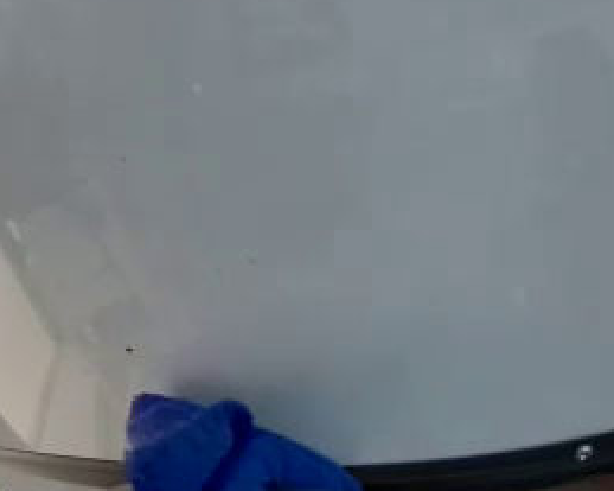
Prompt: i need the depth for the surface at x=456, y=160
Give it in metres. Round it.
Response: 0.07m

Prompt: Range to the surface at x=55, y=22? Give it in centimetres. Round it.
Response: 7cm

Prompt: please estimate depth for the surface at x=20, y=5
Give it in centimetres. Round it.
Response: 7cm

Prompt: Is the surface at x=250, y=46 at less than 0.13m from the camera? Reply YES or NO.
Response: YES

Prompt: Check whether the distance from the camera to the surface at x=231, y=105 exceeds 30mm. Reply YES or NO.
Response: YES

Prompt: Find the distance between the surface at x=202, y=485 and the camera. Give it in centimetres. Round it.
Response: 8cm

